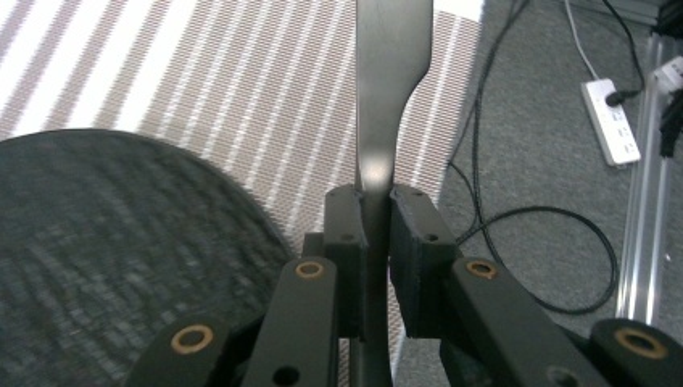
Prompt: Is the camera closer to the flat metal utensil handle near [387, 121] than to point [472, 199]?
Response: yes

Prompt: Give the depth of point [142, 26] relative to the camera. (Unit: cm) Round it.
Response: 19 cm

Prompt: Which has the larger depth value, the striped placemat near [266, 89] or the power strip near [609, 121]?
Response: the power strip

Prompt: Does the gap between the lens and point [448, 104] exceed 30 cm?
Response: no

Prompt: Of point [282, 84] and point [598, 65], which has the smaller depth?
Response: point [282, 84]

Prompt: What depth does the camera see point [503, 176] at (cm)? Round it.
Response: 87 cm

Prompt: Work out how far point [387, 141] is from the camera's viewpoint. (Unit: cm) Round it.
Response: 10 cm

